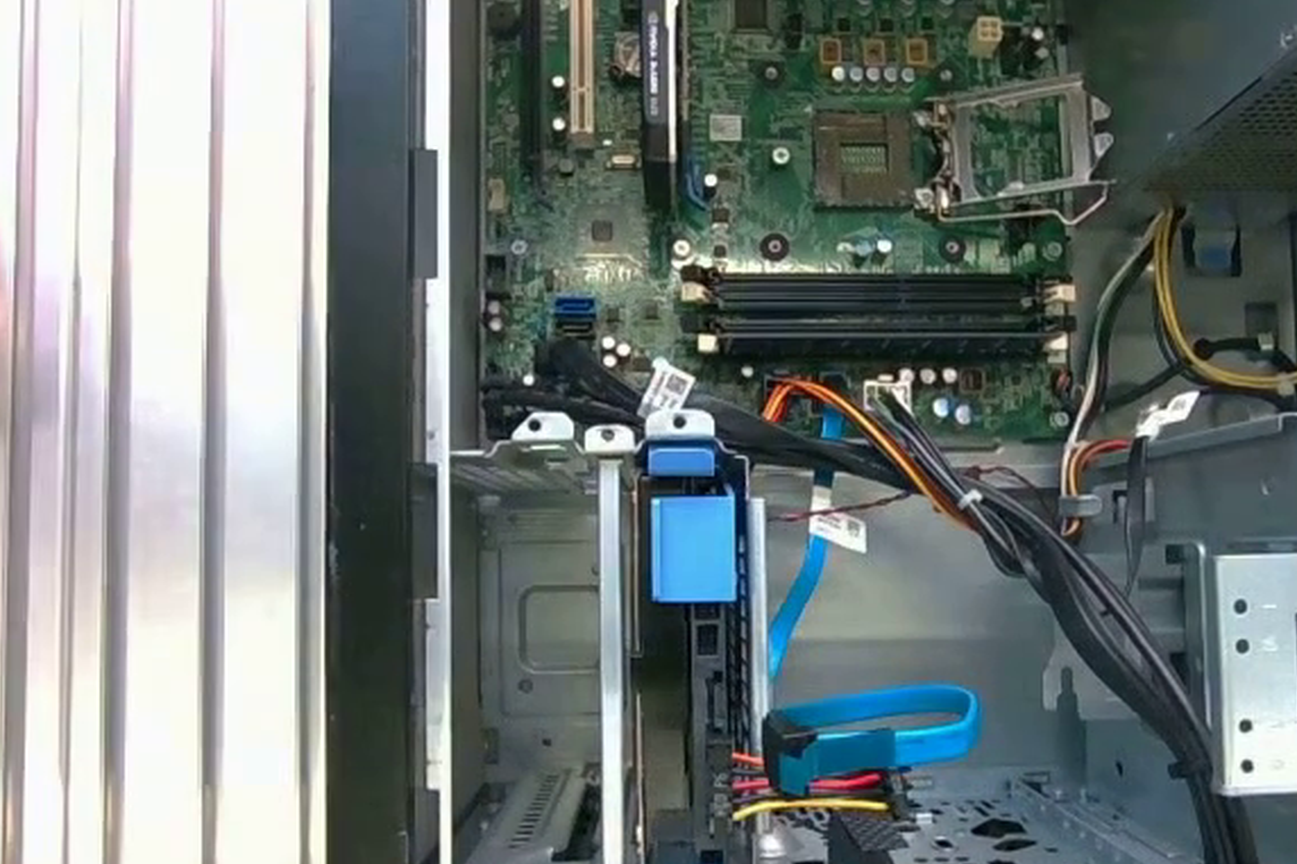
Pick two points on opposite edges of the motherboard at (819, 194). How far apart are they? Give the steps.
Physical size ≈ 23.8 cm
Endpoints: (485, 190), (1068, 198)
Size in pixels = √((1068 - 485)² + (198 - 190)²) = 583 px
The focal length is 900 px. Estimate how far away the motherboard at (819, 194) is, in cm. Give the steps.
Depth = focal length · physical size / size in pixels = 900 · 23.8 / 583 = 36.7 cm
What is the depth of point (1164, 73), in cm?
31.7
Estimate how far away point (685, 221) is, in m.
0.37
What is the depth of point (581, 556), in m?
0.38
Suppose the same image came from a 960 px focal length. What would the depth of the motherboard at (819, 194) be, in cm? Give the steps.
Depth = focal length · physical size / size in pixels = 960 · 23.8 / 583 = 39.2 cm
